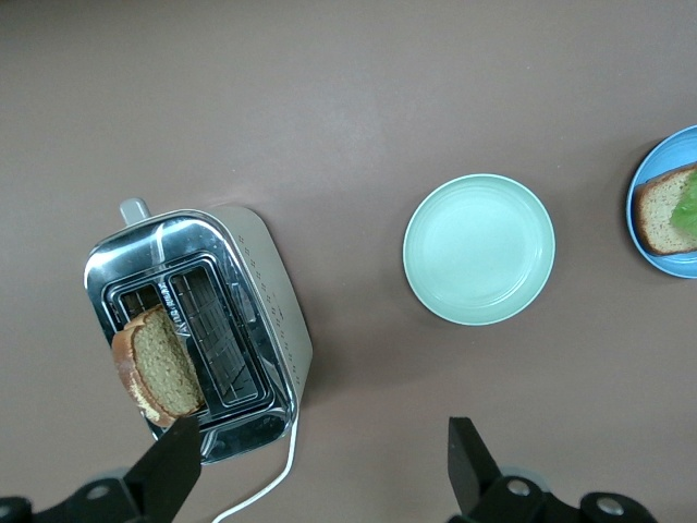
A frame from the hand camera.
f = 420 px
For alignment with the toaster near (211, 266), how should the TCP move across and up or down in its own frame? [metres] It's 0.119 metres left and 0.042 metres up in the gripper's frame.
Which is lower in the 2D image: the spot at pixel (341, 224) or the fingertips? The fingertips are lower in the 2D image.
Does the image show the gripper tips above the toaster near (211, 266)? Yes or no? No.
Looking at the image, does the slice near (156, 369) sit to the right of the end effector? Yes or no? No
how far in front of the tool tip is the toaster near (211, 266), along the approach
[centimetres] 22.9 centimetres more.
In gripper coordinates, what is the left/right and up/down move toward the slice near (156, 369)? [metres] To line the gripper up with the slice near (156, 369) in its own frame, it should move 0.168 metres left and 0.051 metres down.
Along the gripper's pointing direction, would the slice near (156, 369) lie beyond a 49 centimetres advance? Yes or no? No
